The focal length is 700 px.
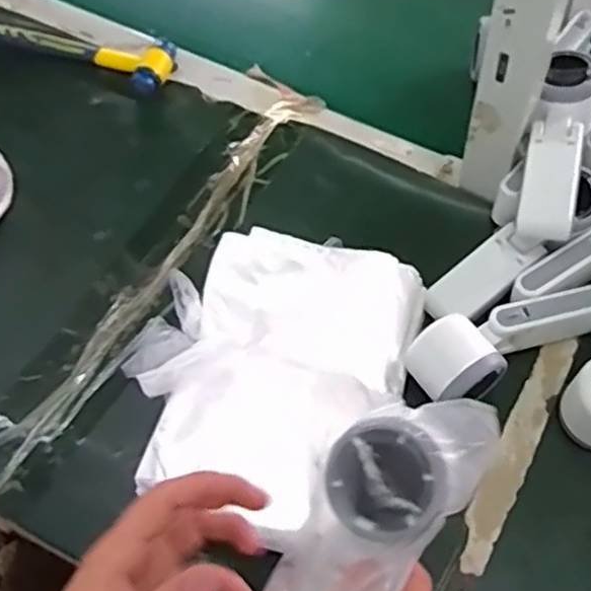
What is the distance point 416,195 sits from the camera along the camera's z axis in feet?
1.934

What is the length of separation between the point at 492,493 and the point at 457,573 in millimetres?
62

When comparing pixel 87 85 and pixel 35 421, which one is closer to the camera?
pixel 35 421

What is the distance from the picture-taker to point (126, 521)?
0.350 m

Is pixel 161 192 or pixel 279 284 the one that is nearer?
pixel 279 284

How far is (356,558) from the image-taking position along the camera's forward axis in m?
0.322

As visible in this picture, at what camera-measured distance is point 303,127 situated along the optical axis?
65.5cm

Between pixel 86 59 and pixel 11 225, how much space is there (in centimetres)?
18.8

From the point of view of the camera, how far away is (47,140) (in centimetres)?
68.0

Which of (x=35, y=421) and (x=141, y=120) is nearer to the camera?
(x=35, y=421)

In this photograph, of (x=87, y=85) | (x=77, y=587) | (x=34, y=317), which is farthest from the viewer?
(x=87, y=85)

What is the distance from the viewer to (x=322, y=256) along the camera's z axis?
0.529 meters

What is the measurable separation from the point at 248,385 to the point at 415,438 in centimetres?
18.6

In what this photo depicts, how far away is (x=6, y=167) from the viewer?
0.623 meters

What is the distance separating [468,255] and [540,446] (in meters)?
0.159

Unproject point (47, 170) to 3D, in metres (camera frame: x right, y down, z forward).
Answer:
(-0.215, -0.107, 0.665)

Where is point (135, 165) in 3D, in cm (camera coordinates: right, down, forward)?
(-13.8, -11.2, 65.6)

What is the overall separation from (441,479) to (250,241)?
0.920 ft

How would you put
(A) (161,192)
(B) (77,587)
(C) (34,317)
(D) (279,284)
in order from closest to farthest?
1. (B) (77,587)
2. (D) (279,284)
3. (C) (34,317)
4. (A) (161,192)

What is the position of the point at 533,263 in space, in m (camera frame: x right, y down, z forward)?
(0.186, -0.025, 0.531)

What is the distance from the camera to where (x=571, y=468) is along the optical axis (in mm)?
481

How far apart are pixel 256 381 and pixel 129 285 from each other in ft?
0.554

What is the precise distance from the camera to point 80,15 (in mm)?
778
